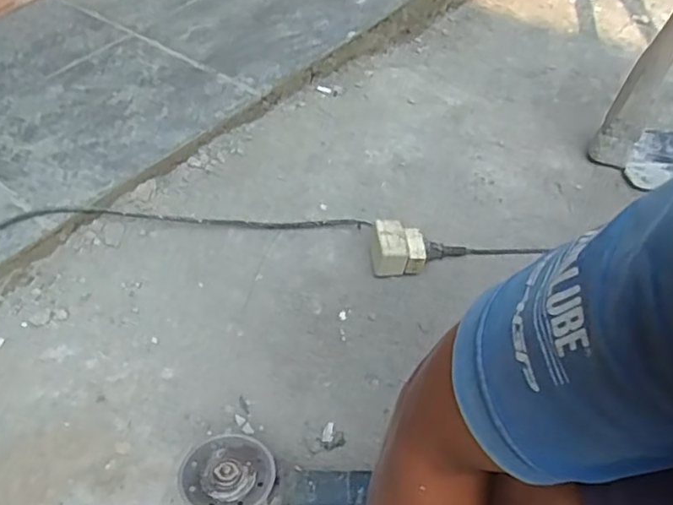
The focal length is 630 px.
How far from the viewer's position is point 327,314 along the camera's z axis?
876mm

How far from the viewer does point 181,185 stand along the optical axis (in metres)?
1.03

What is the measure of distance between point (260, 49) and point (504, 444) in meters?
1.09

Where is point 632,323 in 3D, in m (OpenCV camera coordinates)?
(0.105, 0.026, 0.218)

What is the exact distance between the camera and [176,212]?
3.288 feet

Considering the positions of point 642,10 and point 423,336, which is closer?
point 423,336

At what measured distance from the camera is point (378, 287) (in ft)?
2.95

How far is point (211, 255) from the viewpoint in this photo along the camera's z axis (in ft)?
3.09

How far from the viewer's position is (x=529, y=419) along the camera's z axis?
0.868 ft

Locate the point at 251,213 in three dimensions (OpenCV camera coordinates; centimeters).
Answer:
(-12.7, -5.7, 97.5)

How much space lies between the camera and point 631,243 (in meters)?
0.23

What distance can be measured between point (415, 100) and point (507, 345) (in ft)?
3.05

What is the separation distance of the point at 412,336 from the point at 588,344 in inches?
24.70

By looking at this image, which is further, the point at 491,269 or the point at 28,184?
the point at 28,184

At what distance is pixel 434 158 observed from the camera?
3.451ft

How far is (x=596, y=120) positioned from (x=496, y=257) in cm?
39.2

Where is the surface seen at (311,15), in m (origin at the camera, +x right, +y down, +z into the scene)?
(-0.046, -0.467, 1.298)

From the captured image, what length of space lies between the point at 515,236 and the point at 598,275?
0.73 m

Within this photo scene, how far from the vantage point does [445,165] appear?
1047 mm

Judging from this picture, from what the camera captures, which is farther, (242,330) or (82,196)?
(82,196)

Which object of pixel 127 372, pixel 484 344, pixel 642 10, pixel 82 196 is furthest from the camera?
pixel 642 10

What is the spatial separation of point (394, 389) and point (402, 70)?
26.86 inches

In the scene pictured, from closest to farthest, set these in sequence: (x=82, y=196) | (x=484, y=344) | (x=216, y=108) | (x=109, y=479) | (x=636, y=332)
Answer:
(x=636, y=332)
(x=484, y=344)
(x=109, y=479)
(x=82, y=196)
(x=216, y=108)
